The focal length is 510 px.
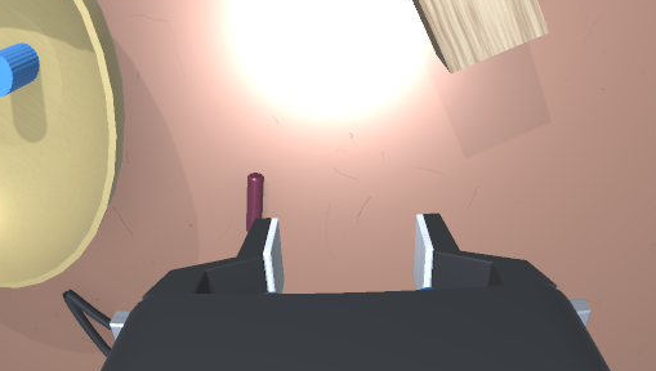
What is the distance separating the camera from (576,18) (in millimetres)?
199

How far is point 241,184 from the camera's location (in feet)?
0.80

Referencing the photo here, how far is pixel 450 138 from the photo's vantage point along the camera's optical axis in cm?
22.8

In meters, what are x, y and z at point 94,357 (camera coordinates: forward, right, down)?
(0.303, -0.155, 0.113)

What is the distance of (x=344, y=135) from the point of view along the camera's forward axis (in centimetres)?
23.0

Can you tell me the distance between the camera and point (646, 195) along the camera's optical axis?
234 mm

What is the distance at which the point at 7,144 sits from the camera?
235 millimetres

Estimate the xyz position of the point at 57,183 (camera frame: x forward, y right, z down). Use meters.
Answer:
(0.235, -0.136, -0.001)

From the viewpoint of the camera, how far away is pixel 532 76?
0.21m

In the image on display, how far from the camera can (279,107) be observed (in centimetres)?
22.5

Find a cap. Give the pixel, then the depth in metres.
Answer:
[9,70], 0.194 metres
